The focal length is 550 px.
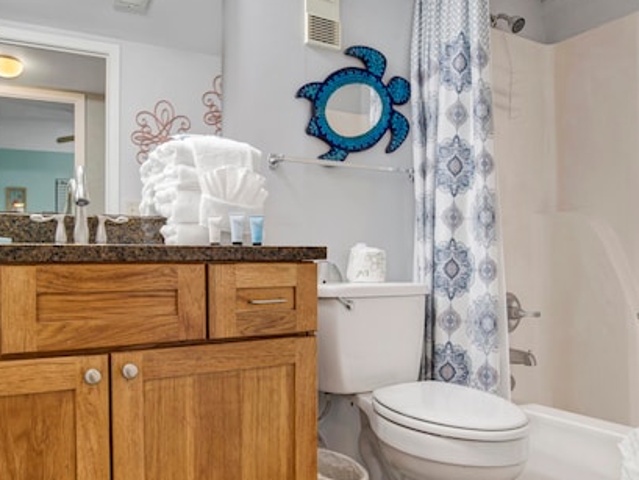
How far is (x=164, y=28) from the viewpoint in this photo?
1798mm

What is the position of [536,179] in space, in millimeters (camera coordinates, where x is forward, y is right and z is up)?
(2621, 1002, 278)

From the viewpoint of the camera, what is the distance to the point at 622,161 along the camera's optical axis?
2.43 m

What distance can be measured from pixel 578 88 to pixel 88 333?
96.2 inches

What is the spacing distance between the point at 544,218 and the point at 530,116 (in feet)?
1.57

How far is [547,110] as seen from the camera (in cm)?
270

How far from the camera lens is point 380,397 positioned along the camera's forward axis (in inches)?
62.7

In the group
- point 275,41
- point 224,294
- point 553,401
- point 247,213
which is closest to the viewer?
point 224,294

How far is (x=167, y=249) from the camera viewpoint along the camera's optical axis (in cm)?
112

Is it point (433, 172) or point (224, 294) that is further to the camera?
point (433, 172)

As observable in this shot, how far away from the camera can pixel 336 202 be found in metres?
2.06

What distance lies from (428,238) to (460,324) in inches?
13.2

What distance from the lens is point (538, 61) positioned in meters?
2.69

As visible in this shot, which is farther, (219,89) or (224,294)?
(219,89)

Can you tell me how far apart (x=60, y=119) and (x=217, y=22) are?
0.61 m

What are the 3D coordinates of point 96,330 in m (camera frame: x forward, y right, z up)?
(1.03, -0.42, -0.17)

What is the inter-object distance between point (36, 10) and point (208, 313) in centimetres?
112

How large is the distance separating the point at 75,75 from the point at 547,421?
6.04 feet

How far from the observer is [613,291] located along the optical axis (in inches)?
92.6

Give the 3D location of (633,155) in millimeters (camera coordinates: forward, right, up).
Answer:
(2392, 1314, 349)

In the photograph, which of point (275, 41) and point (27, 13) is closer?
point (27, 13)

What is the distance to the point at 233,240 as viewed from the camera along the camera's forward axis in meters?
1.48

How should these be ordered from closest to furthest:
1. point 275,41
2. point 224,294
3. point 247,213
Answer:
point 224,294 < point 247,213 < point 275,41
